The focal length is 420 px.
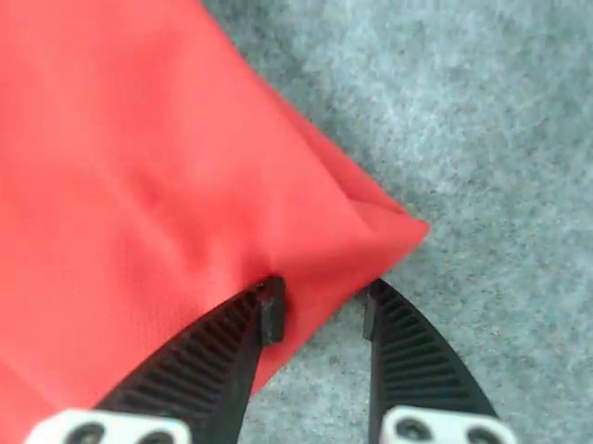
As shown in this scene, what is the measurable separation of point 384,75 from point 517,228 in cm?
6.4

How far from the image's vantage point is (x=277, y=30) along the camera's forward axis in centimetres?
12.0

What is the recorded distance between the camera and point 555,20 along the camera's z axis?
115 millimetres

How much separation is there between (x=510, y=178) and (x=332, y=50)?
0.216 feet

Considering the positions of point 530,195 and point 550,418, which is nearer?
point 530,195

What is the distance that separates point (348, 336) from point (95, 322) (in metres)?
0.085

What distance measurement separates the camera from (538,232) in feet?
0.439

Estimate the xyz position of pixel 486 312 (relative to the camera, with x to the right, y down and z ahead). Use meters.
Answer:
(0.061, 0.030, 0.142)

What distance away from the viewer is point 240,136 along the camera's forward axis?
0.126m

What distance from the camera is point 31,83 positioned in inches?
4.91

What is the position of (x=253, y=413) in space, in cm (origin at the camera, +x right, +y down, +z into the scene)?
(-2.0, 7.2, 15.7)

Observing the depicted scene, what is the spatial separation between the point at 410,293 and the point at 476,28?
8.2 centimetres

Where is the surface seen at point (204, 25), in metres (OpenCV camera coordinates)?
(-0.029, -0.056, 0.120)

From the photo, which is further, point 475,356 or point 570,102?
point 475,356

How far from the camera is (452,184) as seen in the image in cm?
12.8

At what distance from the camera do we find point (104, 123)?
126 mm

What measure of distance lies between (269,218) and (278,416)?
7.9 centimetres

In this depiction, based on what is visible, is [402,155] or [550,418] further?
[550,418]

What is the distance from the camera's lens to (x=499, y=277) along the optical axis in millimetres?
138

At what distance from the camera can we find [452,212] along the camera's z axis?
0.428 feet

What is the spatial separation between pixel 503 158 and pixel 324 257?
0.201ft
